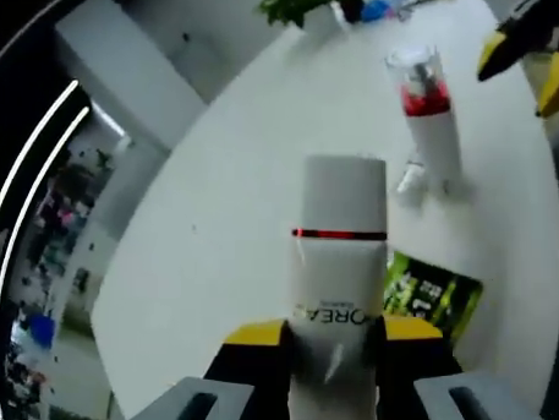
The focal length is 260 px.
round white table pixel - (x=259, y=212)
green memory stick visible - 0
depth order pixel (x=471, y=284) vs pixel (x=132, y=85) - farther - pixel (x=132, y=85)
